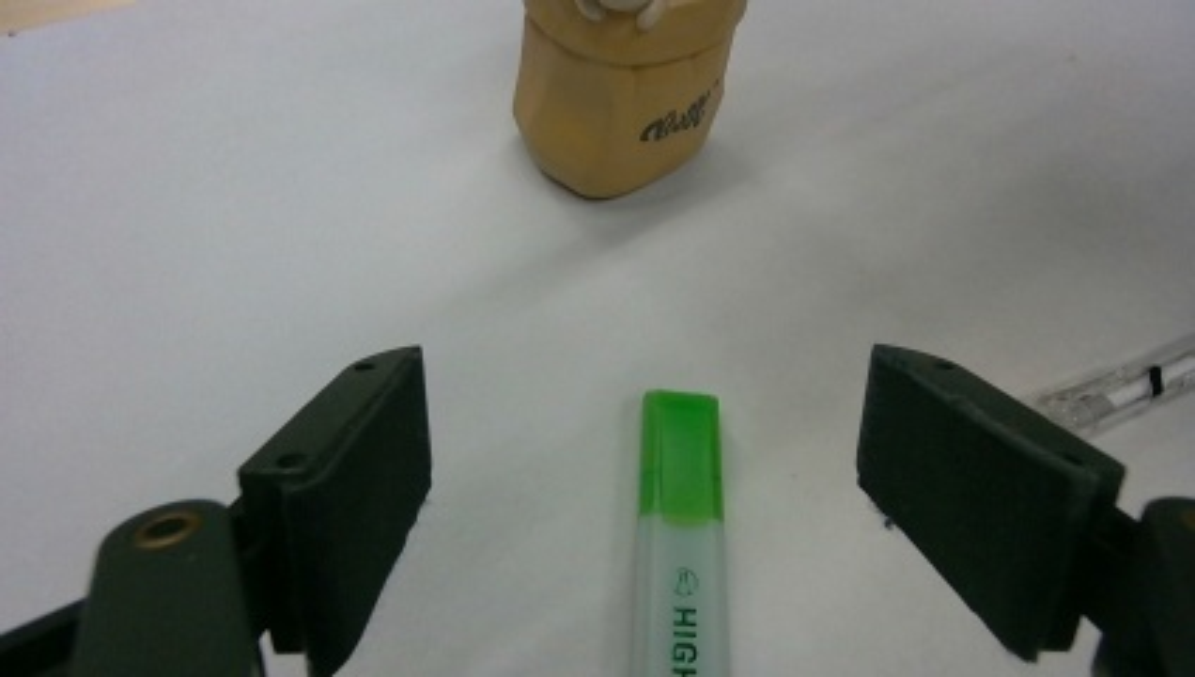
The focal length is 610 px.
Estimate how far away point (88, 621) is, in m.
0.052
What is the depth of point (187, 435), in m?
0.184
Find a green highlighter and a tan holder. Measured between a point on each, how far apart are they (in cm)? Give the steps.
Green highlighter: at (680, 537), depth ~ 16.6 cm
Tan holder: at (621, 108), depth ~ 21.0 cm
Gap in the image plane ~ 13.4 cm
Depth gap = 21.0 - 16.6 = 4.4 cm
Distance = sqrt(gap in the image plane**2 + depth gap**2) = sqrt(13.4**2 + 4.4**2) = 14.1 cm
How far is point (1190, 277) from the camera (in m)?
0.246
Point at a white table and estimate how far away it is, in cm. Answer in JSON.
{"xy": [283, 255], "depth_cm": 22.2}
